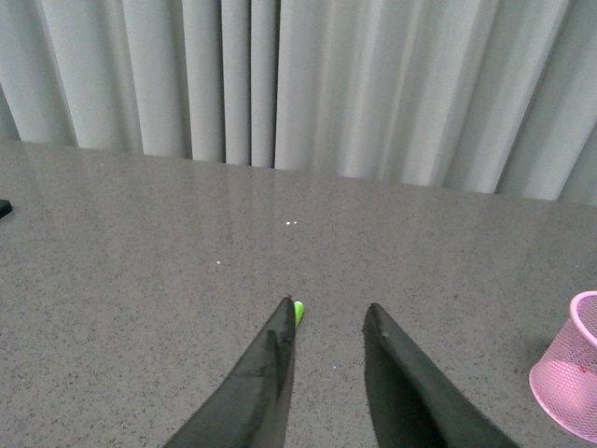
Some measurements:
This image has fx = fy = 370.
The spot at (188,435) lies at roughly 5.7 centimeters from the camera.
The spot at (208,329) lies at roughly 38.9 centimeters from the camera.
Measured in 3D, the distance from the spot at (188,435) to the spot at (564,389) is 37.3 centimeters.
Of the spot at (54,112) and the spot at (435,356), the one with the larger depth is the spot at (54,112).
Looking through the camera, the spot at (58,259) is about 47.2 centimeters away.
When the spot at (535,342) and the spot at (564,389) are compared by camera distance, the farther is the spot at (535,342).
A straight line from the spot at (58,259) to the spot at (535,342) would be 57.2 centimeters long.
